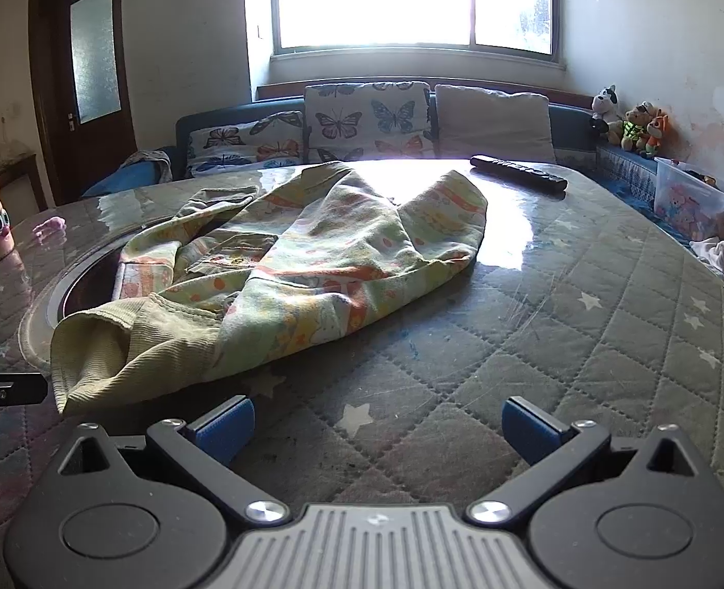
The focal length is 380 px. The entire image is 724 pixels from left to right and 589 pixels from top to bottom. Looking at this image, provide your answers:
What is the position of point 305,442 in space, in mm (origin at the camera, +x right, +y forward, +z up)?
(-28, 175, -71)

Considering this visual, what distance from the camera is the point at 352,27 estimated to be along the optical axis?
223.2 centimetres

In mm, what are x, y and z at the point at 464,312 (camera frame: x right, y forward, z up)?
(71, 257, -12)

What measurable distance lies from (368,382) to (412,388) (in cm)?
2.4

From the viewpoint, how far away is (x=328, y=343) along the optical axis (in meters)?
0.235

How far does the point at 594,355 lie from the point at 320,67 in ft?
8.554

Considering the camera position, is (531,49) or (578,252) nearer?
(578,252)

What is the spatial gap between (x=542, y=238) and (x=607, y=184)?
1621 millimetres

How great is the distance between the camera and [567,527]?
0.148ft

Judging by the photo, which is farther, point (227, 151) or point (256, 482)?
point (227, 151)

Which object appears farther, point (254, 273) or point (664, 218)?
point (664, 218)

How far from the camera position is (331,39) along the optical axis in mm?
2276

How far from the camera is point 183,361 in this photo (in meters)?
0.158

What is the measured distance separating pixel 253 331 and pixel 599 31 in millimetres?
2691

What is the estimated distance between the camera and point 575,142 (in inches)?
67.76

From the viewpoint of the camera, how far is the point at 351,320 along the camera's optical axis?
0.234 m

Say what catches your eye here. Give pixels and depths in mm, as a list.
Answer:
- black remote control [520,173]: 521 mm

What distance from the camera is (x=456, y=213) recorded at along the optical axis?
0.373 metres
